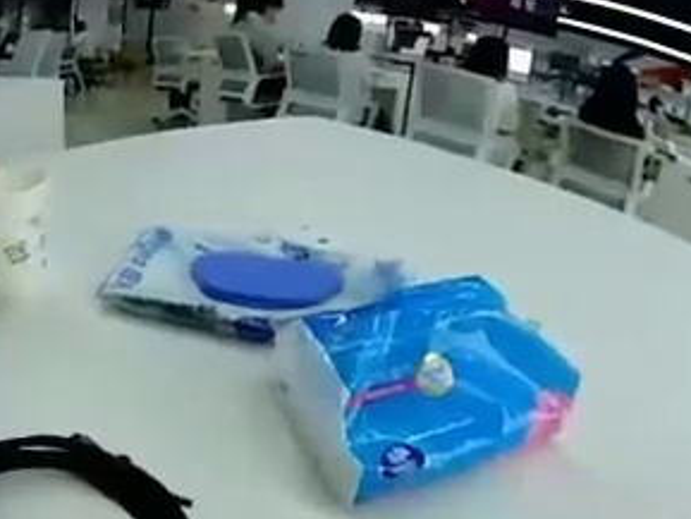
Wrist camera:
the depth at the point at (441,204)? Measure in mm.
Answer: 652 millimetres
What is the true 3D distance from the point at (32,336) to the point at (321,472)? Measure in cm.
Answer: 20.9 centimetres
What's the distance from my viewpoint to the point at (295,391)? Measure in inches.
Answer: 9.7 inches
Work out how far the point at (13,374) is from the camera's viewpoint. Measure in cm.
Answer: 24.7 centimetres
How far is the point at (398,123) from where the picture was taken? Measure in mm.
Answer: 3413 millimetres
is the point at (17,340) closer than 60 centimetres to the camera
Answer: Yes
